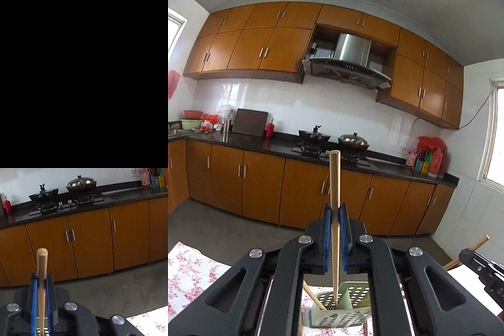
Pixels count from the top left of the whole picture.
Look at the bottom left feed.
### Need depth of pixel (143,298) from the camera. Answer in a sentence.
Pixel (143,298) appears at a camera distance of 1.24 m.

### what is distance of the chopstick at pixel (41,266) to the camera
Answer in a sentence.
From where the picture was taken, the chopstick at pixel (41,266) is about 0.11 m away.

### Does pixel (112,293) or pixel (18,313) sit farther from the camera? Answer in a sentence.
Measured from the camera, the farther of pixel (112,293) and pixel (18,313) is pixel (112,293).

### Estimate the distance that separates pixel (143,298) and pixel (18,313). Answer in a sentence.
A straight line from pixel (143,298) to pixel (18,313) would be 1.35 m long.

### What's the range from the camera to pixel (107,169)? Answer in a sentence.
The camera sees pixel (107,169) at a depth of 1.63 m.

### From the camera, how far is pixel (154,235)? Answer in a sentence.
The z-distance from the camera to pixel (154,235) is 1.44 m.

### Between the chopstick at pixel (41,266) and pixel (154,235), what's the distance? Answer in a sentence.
The vector from the chopstick at pixel (41,266) to pixel (154,235) has a length of 1.54 m.

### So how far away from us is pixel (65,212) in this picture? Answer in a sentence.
The distance from the camera to pixel (65,212) is 1.25 m.

